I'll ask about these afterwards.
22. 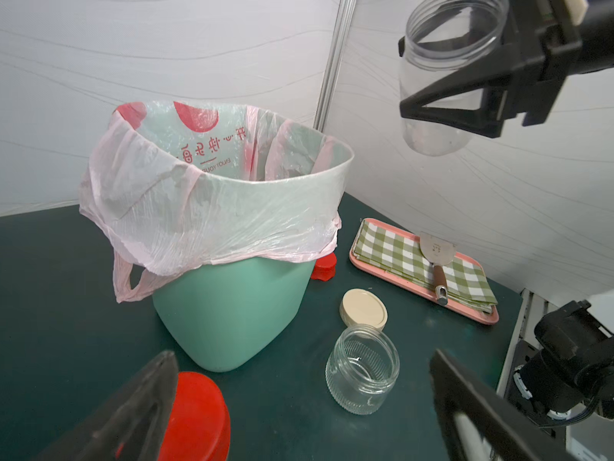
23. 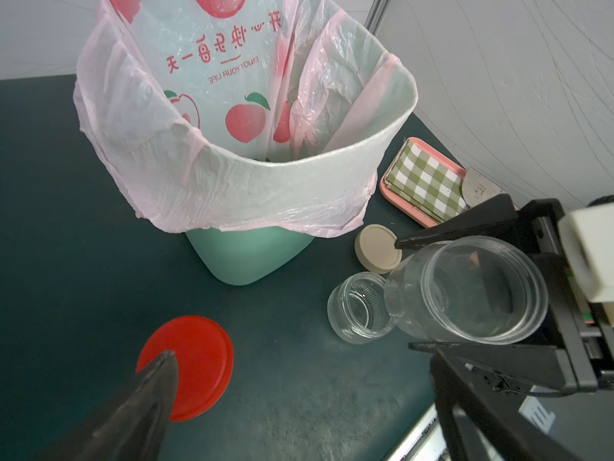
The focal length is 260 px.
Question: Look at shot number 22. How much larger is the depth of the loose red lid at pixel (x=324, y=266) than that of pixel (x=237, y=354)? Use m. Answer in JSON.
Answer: {"result_m": 0.169}

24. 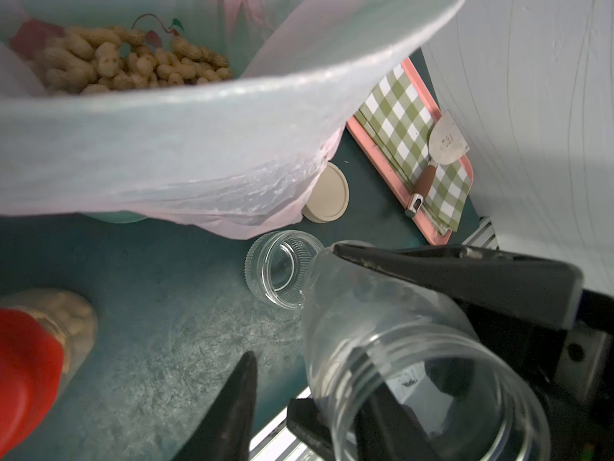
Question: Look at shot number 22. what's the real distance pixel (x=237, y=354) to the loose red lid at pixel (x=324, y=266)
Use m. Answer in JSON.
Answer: {"result_m": 0.218}

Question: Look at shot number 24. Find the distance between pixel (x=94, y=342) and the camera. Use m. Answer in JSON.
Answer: {"result_m": 0.232}

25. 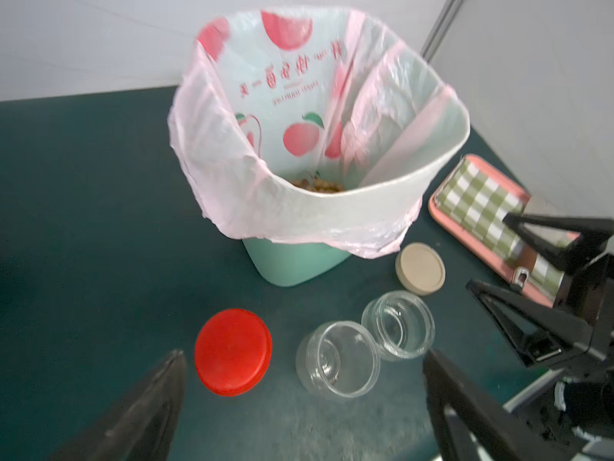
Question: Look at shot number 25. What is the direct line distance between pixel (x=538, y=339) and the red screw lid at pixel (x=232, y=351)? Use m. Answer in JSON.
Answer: {"result_m": 0.252}

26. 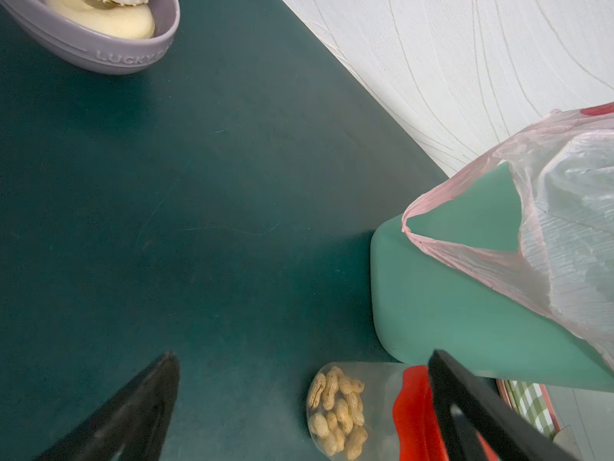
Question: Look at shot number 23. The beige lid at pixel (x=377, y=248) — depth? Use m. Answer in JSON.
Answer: {"result_m": 0.433}

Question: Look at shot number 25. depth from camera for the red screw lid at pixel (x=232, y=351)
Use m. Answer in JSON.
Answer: {"result_m": 0.232}

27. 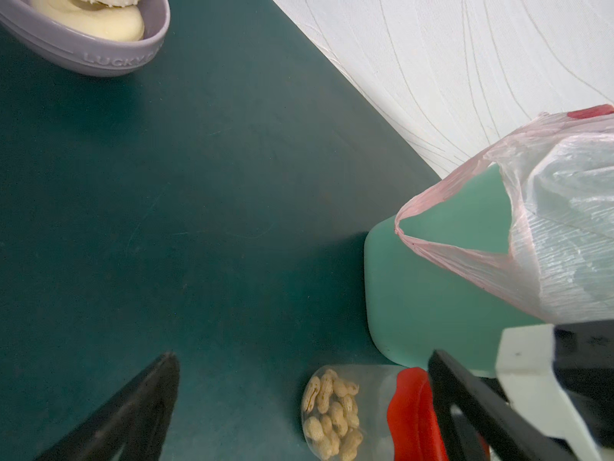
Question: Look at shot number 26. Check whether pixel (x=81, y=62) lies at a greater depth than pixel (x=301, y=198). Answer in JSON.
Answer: {"result": false}

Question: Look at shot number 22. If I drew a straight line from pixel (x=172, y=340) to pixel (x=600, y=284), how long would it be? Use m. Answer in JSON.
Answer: {"result_m": 0.818}

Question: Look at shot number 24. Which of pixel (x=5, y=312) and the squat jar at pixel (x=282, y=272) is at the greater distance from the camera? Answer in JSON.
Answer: {"result": "squat jar at pixel (x=282, y=272)"}

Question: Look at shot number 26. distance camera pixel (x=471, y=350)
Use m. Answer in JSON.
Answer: {"result_m": 0.245}

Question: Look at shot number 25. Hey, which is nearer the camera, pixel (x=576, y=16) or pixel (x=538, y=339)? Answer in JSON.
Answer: {"result": "pixel (x=538, y=339)"}

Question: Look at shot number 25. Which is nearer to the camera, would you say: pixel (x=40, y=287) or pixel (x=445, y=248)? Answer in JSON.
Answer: {"result": "pixel (x=40, y=287)"}

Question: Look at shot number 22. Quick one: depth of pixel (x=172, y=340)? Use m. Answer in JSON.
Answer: {"result_m": 0.344}

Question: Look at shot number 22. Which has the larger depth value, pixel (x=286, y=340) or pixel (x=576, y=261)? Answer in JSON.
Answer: {"result": "pixel (x=576, y=261)"}

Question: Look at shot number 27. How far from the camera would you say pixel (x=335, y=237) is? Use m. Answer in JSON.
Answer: {"result_m": 0.341}

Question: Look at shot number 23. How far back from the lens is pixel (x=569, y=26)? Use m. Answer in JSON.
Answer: {"result_m": 0.463}

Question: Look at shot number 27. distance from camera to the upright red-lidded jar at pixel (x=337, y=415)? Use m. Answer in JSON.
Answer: {"result_m": 0.237}

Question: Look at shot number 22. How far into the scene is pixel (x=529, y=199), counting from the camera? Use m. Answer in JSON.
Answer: {"result_m": 0.585}

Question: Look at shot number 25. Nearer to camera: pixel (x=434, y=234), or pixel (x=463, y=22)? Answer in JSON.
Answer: {"result": "pixel (x=434, y=234)"}

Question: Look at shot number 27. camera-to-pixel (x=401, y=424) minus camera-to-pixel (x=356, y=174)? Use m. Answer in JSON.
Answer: {"result_m": -0.262}

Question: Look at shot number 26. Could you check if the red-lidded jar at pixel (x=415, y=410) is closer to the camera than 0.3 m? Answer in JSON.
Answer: {"result": true}

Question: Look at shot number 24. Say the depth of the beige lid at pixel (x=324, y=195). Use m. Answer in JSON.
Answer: {"result_m": 0.351}

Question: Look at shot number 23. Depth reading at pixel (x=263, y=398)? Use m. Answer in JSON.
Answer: {"result_m": 0.311}

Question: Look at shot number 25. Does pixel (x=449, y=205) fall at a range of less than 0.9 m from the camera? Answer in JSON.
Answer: {"result": true}

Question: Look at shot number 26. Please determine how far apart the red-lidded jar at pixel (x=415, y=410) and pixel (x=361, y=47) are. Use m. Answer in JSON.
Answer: {"result_m": 0.534}

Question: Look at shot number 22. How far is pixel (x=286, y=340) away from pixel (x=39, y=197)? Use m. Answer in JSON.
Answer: {"result_m": 0.529}

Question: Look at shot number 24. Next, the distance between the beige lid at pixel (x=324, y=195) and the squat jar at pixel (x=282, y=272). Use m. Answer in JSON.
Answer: {"result_m": 0.112}

